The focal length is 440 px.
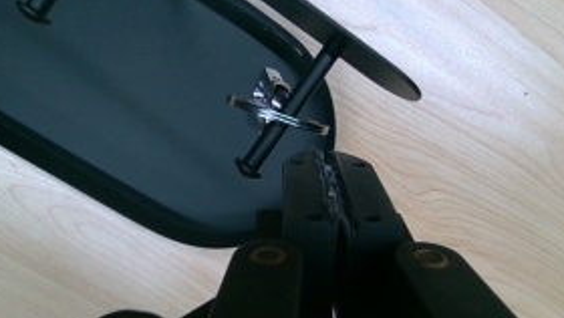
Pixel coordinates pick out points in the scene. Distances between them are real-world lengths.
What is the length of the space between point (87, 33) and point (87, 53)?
1.3 centimetres

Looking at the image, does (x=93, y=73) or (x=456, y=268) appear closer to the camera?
(x=456, y=268)

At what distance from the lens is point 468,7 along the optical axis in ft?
1.01

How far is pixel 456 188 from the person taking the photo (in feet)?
1.06

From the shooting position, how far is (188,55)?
0.30 metres

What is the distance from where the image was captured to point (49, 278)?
0.31m

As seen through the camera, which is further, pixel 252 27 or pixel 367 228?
pixel 252 27

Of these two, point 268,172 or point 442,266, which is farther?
point 268,172

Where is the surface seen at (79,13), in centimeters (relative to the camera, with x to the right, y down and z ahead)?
(-13.3, -9.6, 29.2)

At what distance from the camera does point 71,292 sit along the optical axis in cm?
31.4

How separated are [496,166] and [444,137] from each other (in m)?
0.05

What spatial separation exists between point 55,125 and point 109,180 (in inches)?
2.02

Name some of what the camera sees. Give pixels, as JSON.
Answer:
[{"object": "peg", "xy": [305, 83]}, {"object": "small metal key ring", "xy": [278, 107]}]

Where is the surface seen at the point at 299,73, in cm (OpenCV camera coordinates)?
(1.2, -5.9, 30.2)

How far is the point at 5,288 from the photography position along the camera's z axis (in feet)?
1.02

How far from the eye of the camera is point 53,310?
12.40 inches

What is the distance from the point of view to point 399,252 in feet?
0.24

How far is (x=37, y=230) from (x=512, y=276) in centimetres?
35.5
